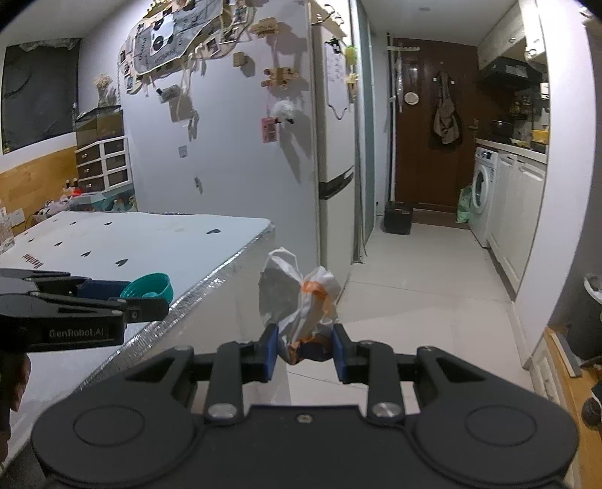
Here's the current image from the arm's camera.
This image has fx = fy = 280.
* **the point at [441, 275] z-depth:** 5.7 feet
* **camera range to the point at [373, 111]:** 6.3 feet
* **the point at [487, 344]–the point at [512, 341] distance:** 0.6 feet
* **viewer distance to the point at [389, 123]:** 7.9 feet
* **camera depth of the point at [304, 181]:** 3.5 feet
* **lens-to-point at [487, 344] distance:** 3.7 feet
